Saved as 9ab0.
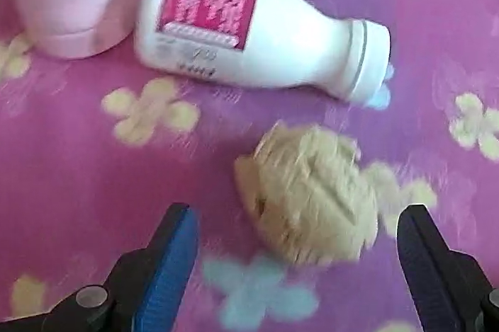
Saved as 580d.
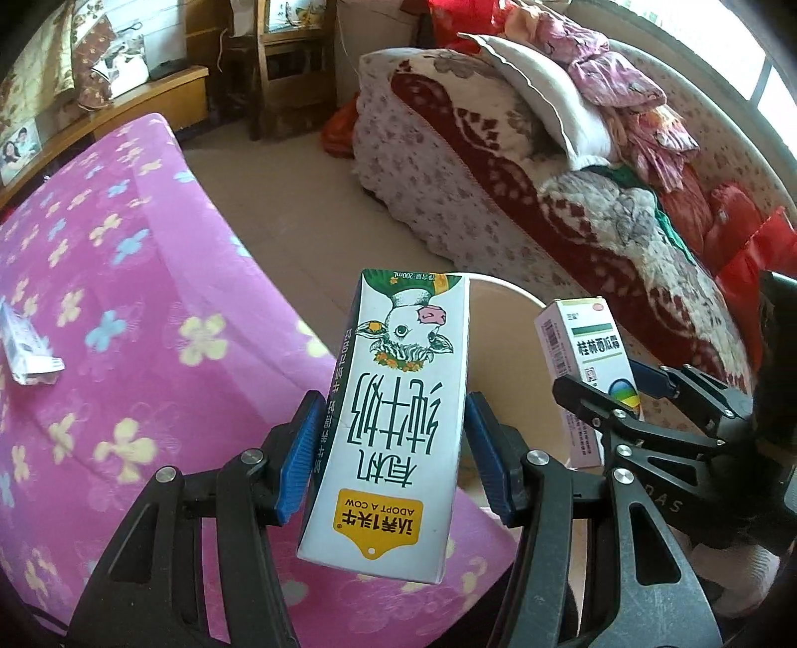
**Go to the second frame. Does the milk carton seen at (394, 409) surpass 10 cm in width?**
No.

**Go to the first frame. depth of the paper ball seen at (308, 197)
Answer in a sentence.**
The camera is 13.9 cm from the paper ball seen at (308, 197).

